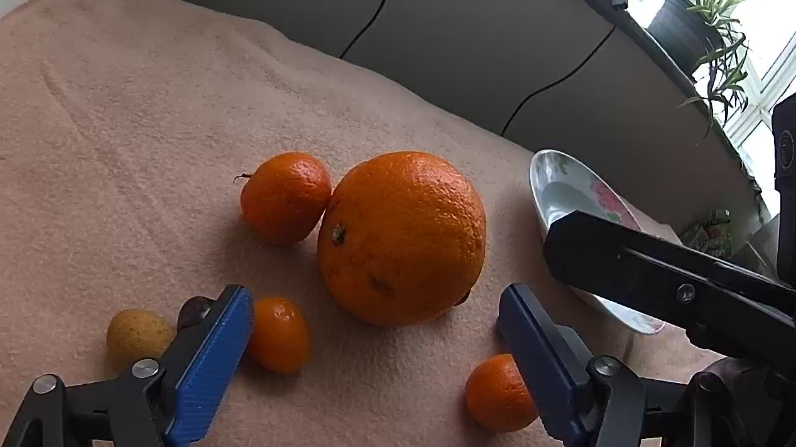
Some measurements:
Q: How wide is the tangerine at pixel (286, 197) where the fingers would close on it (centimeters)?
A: I'd say 3.4 cm.
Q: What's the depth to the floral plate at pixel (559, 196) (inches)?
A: Its depth is about 12.1 in.
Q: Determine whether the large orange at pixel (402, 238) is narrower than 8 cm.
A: yes
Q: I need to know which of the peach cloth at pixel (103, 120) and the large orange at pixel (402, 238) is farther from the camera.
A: The peach cloth sits farther back.
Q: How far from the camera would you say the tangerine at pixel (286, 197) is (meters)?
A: About 0.148 m.
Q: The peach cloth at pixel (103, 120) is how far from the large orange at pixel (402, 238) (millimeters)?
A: About 156 mm, straight-line.
